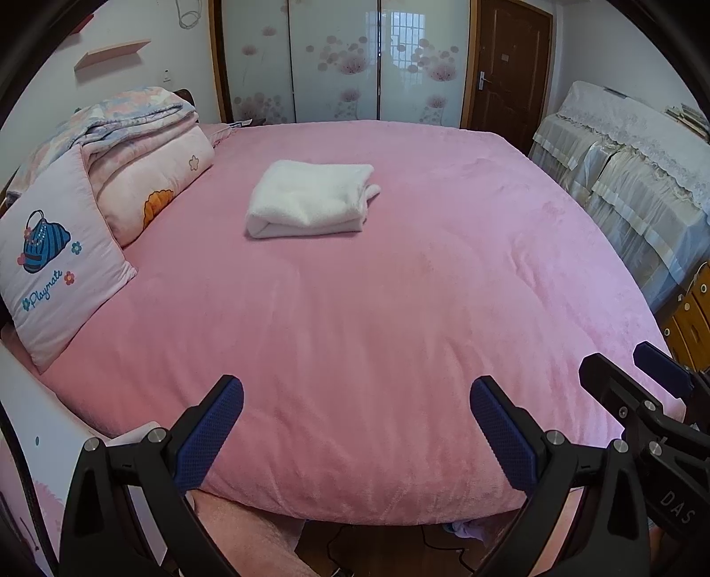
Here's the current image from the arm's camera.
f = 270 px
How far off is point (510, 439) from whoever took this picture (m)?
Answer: 0.070 m
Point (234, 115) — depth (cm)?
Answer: 191.4 cm
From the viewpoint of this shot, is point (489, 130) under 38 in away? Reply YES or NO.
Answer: NO
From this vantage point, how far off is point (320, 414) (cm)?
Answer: 31.7 cm
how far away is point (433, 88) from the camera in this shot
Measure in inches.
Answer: 63.8 in
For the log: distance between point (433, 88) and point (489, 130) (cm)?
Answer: 108.8 cm
